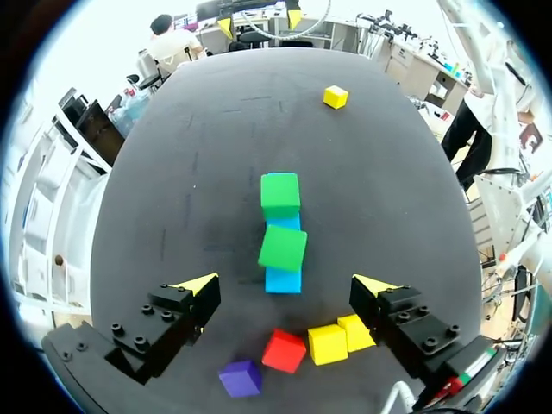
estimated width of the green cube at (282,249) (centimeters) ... 3.0
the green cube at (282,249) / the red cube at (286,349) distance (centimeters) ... 9.2
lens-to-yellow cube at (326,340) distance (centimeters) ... 12.6
